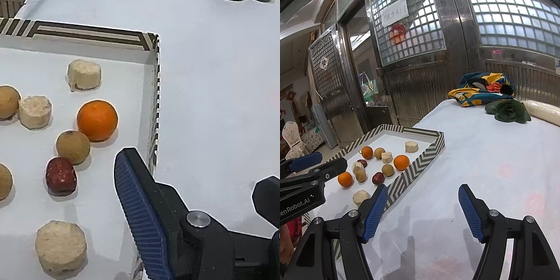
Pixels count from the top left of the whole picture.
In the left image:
1. please estimate depth for the striped tray at 81,37
Give it in centimeters.
approx. 32.0 cm
2. Pixel 28,207 is how far from the camera (centimeters)?
approx. 21.5 cm
3. At what distance from the camera does pixel 220,29 appear (centimeters)?
approx. 41.3 cm
4. From the camera, how far is pixel 1,54 (centimeters)?
approx. 32.0 cm
